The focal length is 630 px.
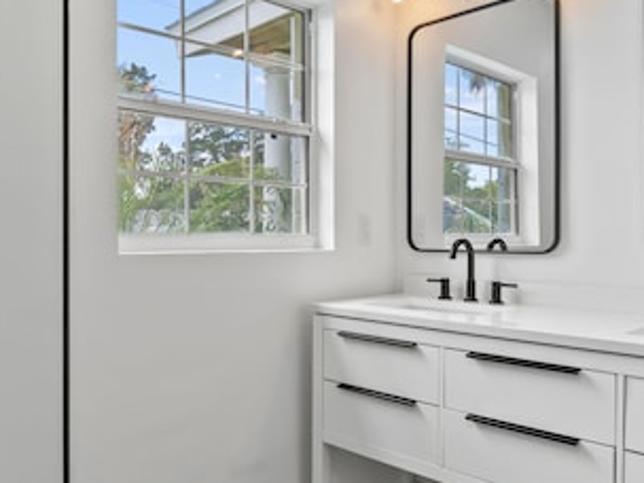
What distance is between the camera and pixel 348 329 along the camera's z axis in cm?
216

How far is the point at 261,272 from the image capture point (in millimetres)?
2168

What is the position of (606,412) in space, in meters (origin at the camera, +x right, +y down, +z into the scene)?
(0.69, 0.42, 1.60)

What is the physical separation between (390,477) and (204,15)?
1887 millimetres

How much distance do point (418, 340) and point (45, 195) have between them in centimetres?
131

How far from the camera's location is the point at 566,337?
1.65 metres

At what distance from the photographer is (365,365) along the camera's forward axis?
2103mm

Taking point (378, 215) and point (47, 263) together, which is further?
point (378, 215)

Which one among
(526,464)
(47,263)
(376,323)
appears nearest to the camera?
(47,263)

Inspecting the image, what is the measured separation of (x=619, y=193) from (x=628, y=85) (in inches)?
13.8

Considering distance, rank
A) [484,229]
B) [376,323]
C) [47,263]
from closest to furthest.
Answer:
1. [47,263]
2. [376,323]
3. [484,229]

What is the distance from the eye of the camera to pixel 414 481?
104 inches

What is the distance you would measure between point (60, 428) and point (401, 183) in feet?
6.70

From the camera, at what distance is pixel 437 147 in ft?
8.57

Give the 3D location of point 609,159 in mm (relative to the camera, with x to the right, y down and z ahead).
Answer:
(941, -268, 2184)

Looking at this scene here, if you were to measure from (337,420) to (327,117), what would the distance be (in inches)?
44.6

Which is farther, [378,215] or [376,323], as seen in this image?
[378,215]

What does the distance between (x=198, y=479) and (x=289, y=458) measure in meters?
0.40

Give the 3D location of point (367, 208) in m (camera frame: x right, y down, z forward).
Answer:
(0.18, -0.13, 2.61)

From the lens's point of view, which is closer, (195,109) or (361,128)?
(195,109)

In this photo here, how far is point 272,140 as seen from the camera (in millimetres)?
2382

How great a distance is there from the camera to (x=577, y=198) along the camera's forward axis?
2.25 meters

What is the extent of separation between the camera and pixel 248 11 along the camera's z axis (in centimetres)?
229
